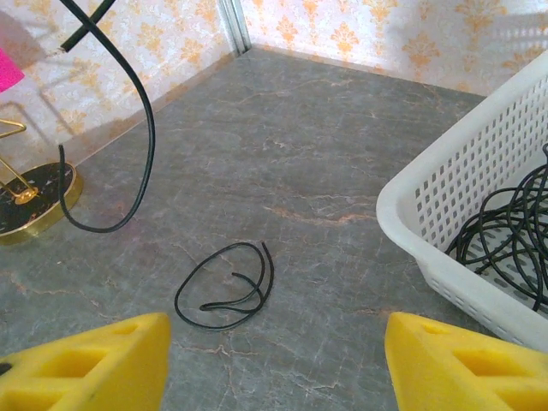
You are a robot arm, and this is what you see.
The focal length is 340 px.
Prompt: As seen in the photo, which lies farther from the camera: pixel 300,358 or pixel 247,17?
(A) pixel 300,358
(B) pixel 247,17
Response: B

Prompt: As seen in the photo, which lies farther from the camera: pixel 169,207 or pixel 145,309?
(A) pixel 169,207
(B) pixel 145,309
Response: A

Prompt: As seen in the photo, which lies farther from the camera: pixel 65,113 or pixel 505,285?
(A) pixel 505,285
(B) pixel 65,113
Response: B

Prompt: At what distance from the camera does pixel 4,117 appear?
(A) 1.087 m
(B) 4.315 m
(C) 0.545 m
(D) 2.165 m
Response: C

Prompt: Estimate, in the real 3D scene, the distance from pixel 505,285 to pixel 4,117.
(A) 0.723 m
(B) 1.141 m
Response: A

